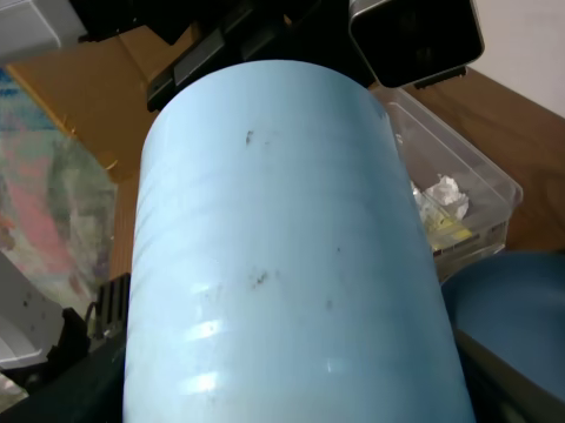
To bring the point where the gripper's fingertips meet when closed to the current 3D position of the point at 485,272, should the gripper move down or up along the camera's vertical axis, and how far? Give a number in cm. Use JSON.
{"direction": "down", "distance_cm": 3.2}

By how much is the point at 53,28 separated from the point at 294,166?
190 mm

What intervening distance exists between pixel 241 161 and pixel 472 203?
50.6 centimetres

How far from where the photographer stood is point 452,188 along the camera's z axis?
1.768ft

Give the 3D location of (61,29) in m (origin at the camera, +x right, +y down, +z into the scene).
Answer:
(-0.113, -0.093, 0.193)

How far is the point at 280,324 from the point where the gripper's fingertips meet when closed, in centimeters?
4.3

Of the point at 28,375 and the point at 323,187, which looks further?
the point at 28,375

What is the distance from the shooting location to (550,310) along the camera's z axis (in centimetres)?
40.2

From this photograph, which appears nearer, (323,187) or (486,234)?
(323,187)

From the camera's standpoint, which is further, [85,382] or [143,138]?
[143,138]

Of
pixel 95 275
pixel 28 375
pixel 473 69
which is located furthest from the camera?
pixel 95 275

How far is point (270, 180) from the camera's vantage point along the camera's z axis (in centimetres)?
6.8

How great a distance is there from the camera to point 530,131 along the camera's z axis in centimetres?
58.5

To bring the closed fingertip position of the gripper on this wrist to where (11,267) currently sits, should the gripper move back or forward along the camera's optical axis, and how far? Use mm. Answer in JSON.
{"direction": "forward", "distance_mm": 282}

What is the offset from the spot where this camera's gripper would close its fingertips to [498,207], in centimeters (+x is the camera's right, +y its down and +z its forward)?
(22.9, -3.9, 30.9)

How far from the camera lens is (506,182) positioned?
1.348 ft

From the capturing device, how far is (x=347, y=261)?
0.062 meters

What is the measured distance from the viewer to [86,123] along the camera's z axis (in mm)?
863

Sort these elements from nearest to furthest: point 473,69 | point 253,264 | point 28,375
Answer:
point 253,264 → point 28,375 → point 473,69

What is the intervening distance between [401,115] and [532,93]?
0.208 metres

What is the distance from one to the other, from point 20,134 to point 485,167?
36.65 inches

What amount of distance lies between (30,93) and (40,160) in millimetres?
173

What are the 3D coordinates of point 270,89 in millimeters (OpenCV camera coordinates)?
(-3, -26, 80)

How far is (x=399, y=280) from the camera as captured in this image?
0.065 meters

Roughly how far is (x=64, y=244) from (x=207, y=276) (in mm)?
1162

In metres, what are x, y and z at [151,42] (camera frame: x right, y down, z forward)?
(-0.278, -0.358, 0.801)

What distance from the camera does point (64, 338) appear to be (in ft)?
1.456
